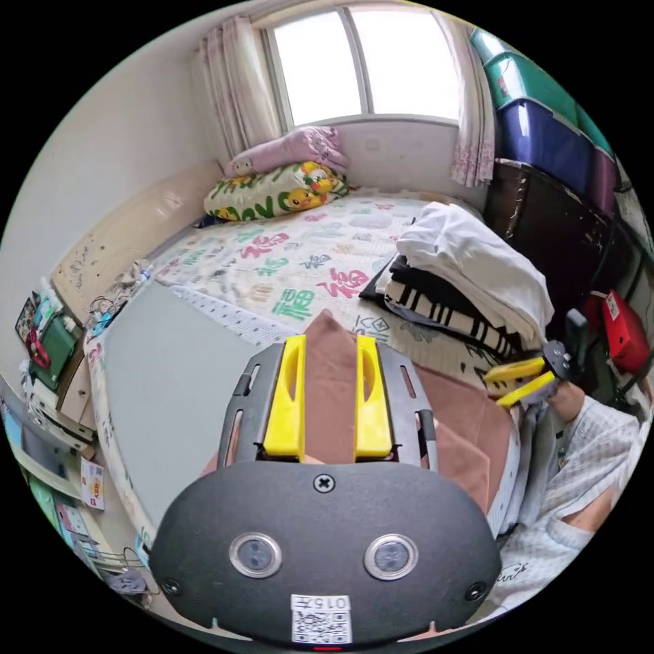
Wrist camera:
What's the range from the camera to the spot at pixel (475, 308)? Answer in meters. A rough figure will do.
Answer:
0.35 m
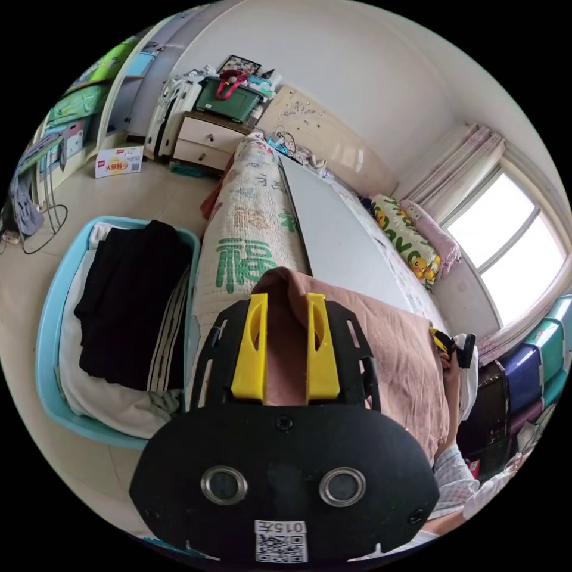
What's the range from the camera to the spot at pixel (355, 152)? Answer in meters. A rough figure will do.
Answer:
1.71 m
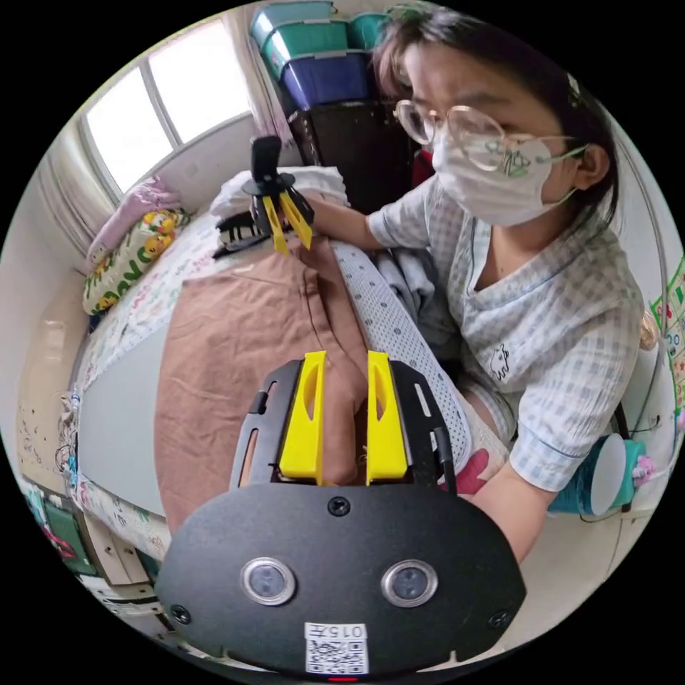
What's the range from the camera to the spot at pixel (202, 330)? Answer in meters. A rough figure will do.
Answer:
0.40 m
